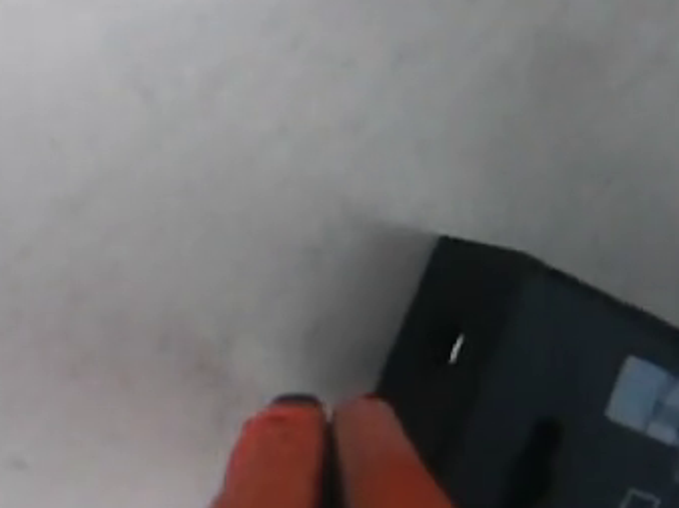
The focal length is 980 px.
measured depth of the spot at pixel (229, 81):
13.2 centimeters.
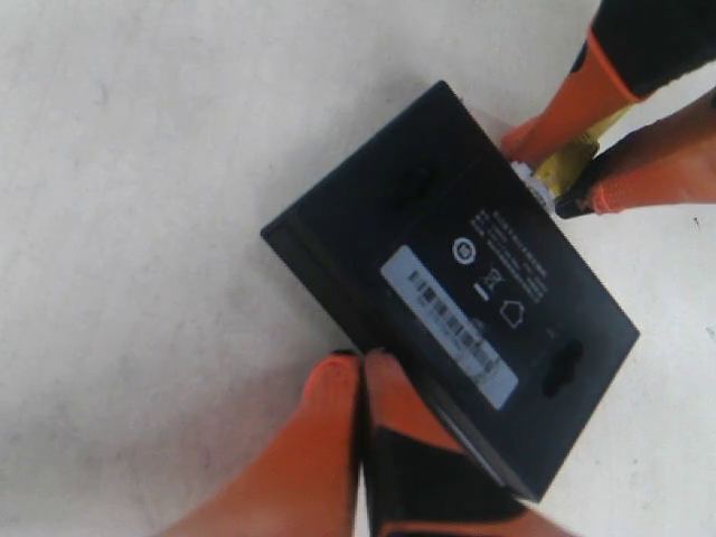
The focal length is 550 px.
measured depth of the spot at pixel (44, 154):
10.9 centimeters.
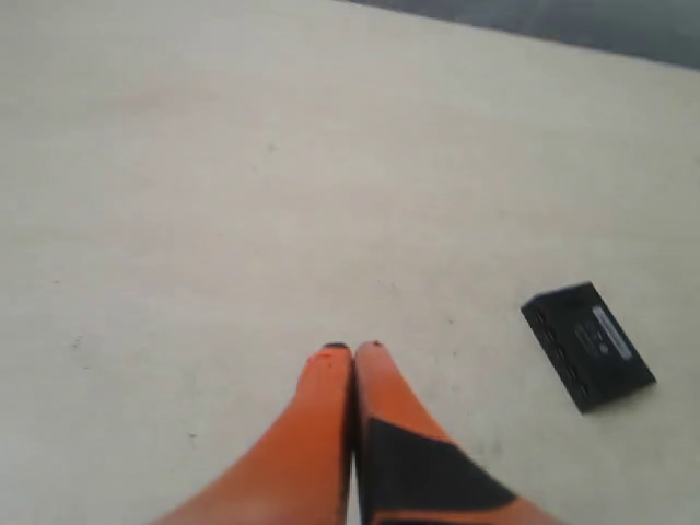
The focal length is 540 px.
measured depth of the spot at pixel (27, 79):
42.0 centimeters.
